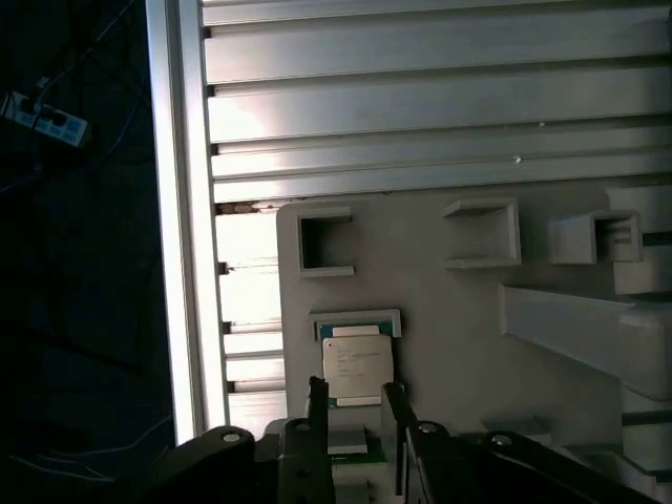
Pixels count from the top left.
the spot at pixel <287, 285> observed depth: 0.27 m.
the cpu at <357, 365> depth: 0.26 m.
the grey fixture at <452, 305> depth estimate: 0.27 m.
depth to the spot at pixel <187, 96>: 0.28 m.
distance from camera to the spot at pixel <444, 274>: 0.27 m.
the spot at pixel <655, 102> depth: 0.27 m.
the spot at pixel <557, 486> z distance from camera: 0.09 m.
